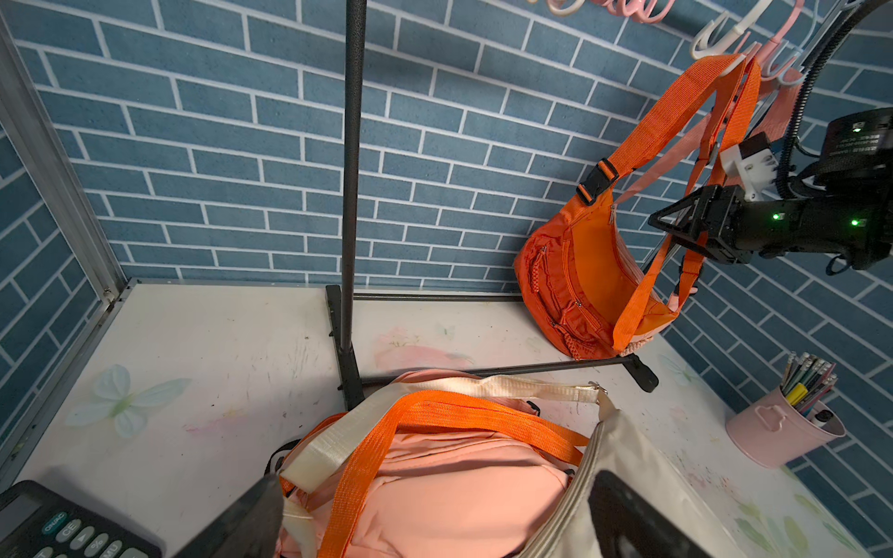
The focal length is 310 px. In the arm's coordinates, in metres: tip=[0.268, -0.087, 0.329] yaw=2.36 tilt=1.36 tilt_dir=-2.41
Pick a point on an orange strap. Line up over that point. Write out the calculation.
Orange strap: at (457, 411)
Spot straight below the gripper: below the picture
Error right in the picture ≈ 0.070 m
Error up in the picture ≈ 0.140 m
Picture right, in the arm's axes = (cos(yaw), sin(yaw)) = (cos(2.36), sin(2.36)) = (-0.710, 0.704)
Picture up, in the arm's axes = (-sin(yaw), cos(yaw)) = (-0.704, -0.710)
Move = error right × picture right + error up × picture up = 0.070 × (-0.710, 0.704) + 0.140 × (-0.704, -0.710) = (-0.148, -0.050) m
Target = tip + move = (0.268, -0.087) + (-0.148, -0.050) = (0.120, -0.137) m
Distance to move = √((-0.148)² + (-0.050)²) = 0.156 m
Lined up to begin with (within 0.02 m)? 0.156 ≥ 0.02, so no
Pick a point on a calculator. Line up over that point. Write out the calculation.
Calculator: at (69, 526)
Spot straight below the gripper: below the picture
Error right in the picture ≈ -0.266 m
Error up in the picture ≈ 0.055 m
Picture right, in the arm's axes = (cos(yaw), sin(yaw)) = (cos(2.36), sin(2.36)) = (-0.710, 0.704)
Picture up, in the arm's axes = (-sin(yaw), cos(yaw)) = (-0.704, -0.710)
Move = error right × picture right + error up × picture up = -0.266 × (-0.710, 0.704) + 0.055 × (-0.704, -0.710) = (0.150, -0.226) m
Target = tip + move = (0.268, -0.087) + (0.150, -0.226) = (0.418, -0.313) m
Distance to move = √(0.150² + (-0.226)²) = 0.271 m
Lined up to begin with (within 0.02 m)? 0.271 ≥ 0.02, so no
